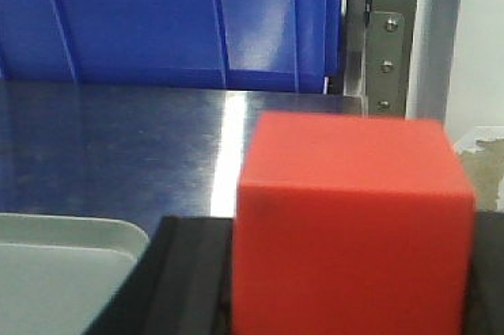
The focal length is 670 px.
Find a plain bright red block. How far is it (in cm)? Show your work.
Location: (353, 219)
Endpoints: (234, 248), (468, 261)
Size in the image = √((468 - 234)² + (261 - 248)²) = 234 px
True size ≈ 3.3 cm
Depth = focal length · true size / size in the image = 670 · 3.3 / 234 = 9.4 cm
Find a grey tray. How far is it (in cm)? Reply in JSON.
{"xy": [7, 286], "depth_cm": 37.8}
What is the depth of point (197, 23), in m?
0.555
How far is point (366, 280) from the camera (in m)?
0.096
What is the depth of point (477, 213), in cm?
11.1
